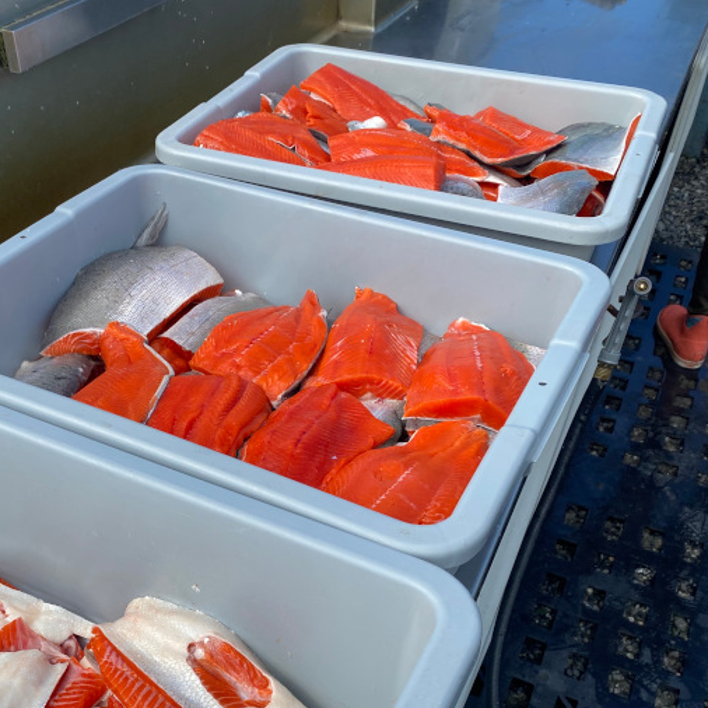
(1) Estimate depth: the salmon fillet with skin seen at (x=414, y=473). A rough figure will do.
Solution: about 80 cm
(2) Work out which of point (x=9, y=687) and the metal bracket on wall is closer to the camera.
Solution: point (x=9, y=687)
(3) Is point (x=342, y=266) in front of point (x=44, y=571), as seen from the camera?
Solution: no
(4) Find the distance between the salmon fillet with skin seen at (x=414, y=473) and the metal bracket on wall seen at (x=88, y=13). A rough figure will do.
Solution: about 64 cm
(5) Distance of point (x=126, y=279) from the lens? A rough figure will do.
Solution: about 100 cm
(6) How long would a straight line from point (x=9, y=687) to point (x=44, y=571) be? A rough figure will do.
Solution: about 14 cm
